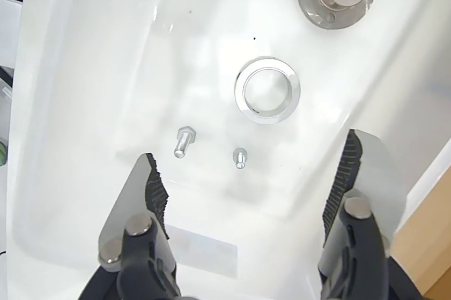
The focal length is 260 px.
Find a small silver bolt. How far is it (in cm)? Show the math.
Pixel: (185, 135)
Opposite edges: (182, 157), (188, 126)
Apparent size = √((188 - 182)² + (157 - 126)²) = 32 px
True size ≈ 2.5 cm
Depth = focal length · true size / apparent size = 260 · 2.5 / 32 = 20.3 cm
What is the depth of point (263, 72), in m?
0.198
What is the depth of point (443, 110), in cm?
14.5
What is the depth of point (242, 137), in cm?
21.9
